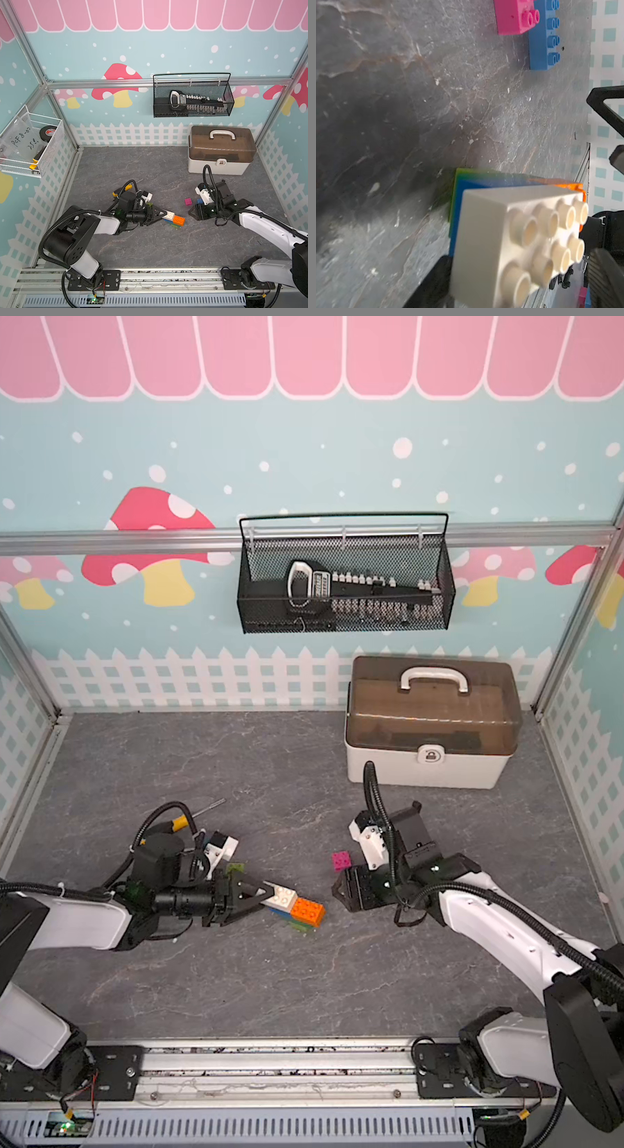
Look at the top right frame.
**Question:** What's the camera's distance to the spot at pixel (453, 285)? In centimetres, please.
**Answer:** Close to 9.3 cm.

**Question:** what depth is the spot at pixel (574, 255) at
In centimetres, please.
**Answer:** Its depth is about 11.7 cm.

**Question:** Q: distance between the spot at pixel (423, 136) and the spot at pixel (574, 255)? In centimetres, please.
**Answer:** Estimated: 9.2 cm.

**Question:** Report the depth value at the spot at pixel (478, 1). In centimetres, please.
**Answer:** Looks like 16.0 cm.

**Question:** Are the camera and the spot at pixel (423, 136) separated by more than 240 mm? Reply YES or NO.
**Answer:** NO

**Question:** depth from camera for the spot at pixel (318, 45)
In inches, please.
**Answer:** Estimated at 3.6 in.

